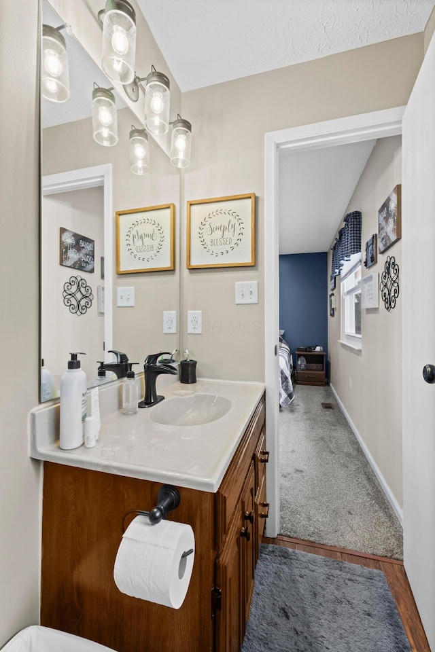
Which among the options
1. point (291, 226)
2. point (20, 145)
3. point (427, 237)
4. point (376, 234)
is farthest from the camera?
point (291, 226)

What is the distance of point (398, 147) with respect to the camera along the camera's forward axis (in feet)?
6.02

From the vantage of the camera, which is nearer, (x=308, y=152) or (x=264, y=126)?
(x=264, y=126)

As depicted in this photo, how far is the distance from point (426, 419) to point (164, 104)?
5.63 ft

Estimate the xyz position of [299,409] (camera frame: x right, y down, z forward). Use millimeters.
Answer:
(1084, 1102, 3895)

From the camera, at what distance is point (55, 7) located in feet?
2.77

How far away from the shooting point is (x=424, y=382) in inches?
44.7

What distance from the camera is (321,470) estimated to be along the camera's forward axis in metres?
2.30

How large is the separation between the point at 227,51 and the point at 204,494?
6.36ft

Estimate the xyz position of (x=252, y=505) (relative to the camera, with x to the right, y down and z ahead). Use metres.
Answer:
(0.13, 0.67, 1.10)

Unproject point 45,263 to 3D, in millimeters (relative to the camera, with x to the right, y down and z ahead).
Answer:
(-478, -174, 816)

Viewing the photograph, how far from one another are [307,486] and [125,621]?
65.2 inches

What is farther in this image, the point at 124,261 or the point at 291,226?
the point at 291,226

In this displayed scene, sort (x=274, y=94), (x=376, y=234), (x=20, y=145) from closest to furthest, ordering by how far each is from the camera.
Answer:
1. (x=20, y=145)
2. (x=274, y=94)
3. (x=376, y=234)

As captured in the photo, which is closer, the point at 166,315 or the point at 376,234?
the point at 166,315

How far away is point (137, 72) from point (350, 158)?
2.07 m

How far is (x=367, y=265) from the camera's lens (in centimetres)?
259

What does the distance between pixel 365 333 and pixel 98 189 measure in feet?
8.13

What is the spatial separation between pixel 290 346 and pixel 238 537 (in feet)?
17.7

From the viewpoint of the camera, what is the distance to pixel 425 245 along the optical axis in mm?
1120

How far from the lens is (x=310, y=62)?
151 centimetres

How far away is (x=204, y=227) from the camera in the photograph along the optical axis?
166cm

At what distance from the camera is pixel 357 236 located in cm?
298
